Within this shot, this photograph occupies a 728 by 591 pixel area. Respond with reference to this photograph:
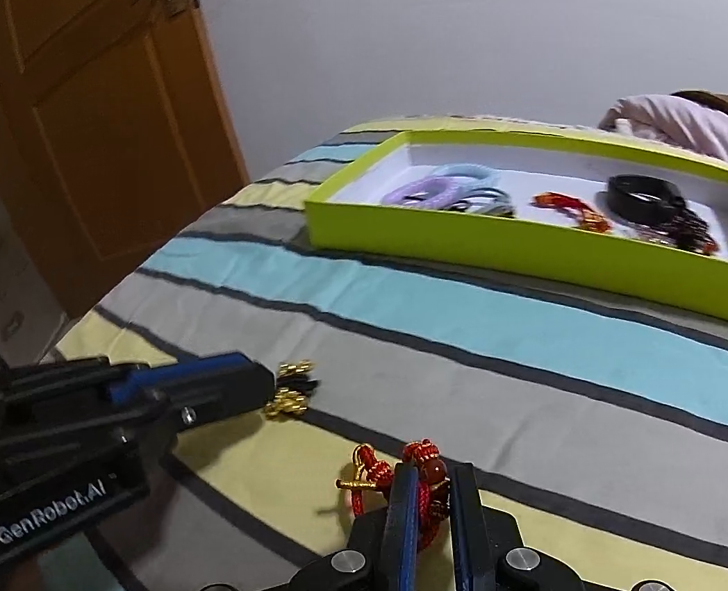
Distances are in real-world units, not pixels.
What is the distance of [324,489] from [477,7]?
1323 millimetres

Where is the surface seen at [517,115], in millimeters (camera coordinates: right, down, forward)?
(458, -592, 1217)

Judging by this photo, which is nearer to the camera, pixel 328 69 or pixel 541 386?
pixel 541 386

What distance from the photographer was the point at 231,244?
321 millimetres

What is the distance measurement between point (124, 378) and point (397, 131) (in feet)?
1.364

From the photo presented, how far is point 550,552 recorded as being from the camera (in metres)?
0.103

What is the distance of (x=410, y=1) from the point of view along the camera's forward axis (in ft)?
3.407

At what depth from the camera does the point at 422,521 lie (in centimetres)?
10.7

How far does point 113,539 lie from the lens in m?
0.138

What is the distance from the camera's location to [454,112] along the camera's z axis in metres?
1.240

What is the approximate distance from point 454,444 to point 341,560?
0.085 meters

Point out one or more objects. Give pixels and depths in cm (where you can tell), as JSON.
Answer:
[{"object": "striped bedsheet", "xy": [570, 389], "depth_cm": 15.0}, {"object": "green box", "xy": [537, 257], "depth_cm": 20.0}, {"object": "wooden door", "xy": [84, 77]}]

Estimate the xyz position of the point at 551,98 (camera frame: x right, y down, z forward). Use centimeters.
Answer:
(55.9, -65.4, 116.4)

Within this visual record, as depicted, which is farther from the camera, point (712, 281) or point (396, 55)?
point (396, 55)

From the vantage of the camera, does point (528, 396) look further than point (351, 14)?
No

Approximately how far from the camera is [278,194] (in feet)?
1.250

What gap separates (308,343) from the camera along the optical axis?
20.7 centimetres

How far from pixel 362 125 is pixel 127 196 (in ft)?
3.061
